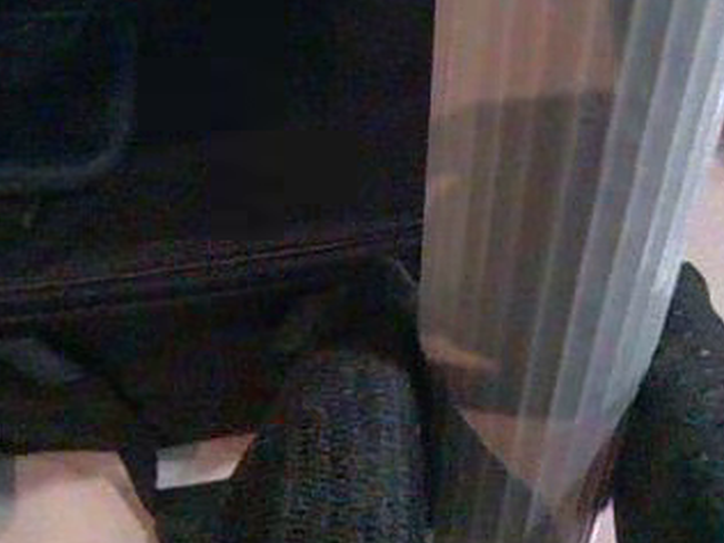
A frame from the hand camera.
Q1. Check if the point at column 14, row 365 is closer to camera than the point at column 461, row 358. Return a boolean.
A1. false

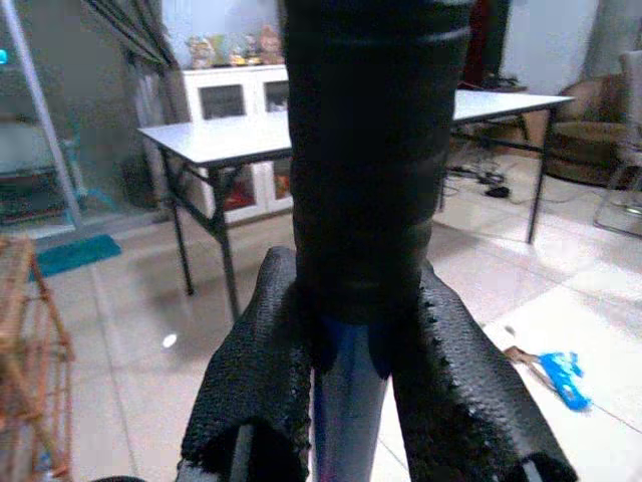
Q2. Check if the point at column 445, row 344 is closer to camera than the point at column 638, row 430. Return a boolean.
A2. true

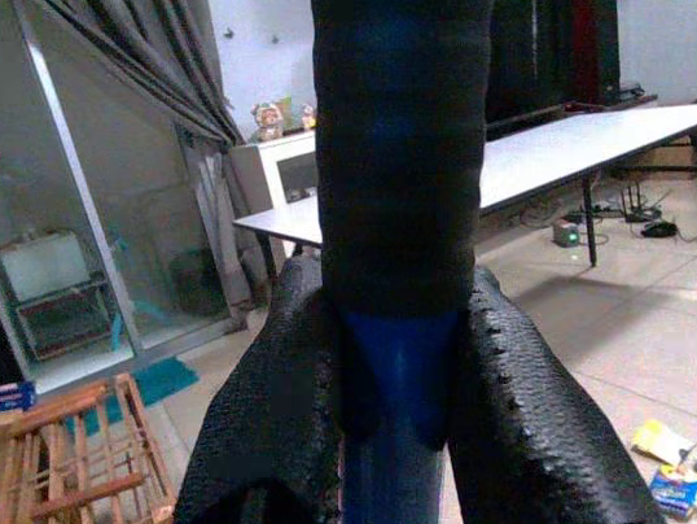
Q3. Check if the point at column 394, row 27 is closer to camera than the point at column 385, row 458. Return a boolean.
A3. true

